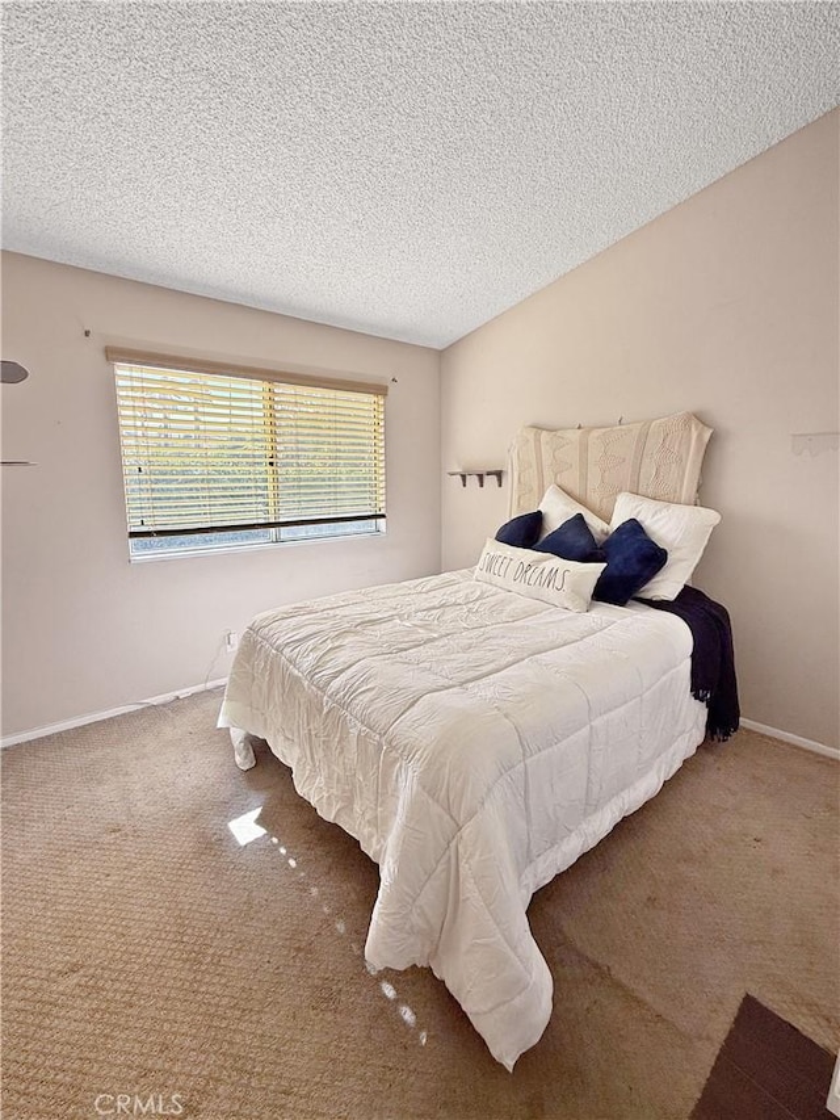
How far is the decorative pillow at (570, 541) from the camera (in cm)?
247.3
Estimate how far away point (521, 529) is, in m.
2.840
